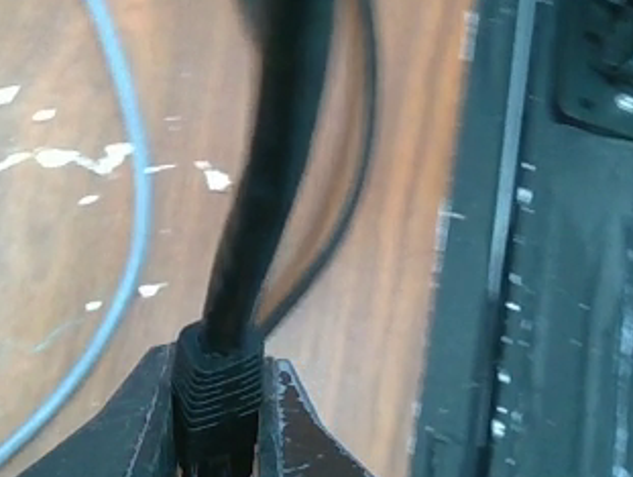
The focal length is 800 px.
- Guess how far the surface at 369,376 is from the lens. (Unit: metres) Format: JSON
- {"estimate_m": 0.35}
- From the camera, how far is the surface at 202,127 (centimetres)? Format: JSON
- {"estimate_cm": 36}
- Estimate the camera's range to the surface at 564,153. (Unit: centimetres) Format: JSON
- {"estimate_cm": 41}
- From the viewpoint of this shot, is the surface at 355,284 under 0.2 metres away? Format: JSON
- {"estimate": false}
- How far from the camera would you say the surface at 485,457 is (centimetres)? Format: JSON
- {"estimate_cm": 36}
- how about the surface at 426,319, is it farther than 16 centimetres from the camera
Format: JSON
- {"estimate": true}
